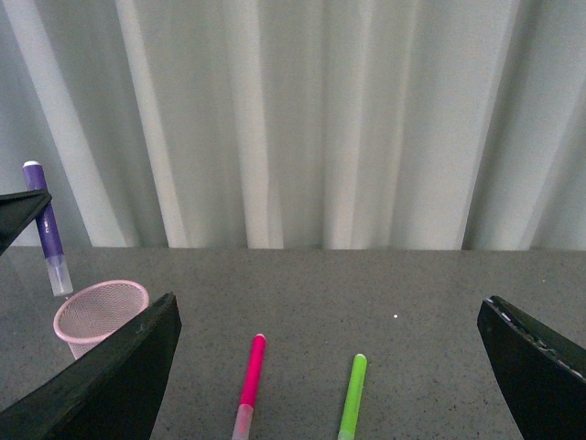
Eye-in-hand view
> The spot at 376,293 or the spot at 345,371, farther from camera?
The spot at 376,293, it's more distant.
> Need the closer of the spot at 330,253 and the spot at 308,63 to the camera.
That's the spot at 308,63.
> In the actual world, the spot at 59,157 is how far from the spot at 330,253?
~0.478 m
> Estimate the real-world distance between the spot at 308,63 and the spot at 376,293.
About 0.362 m.
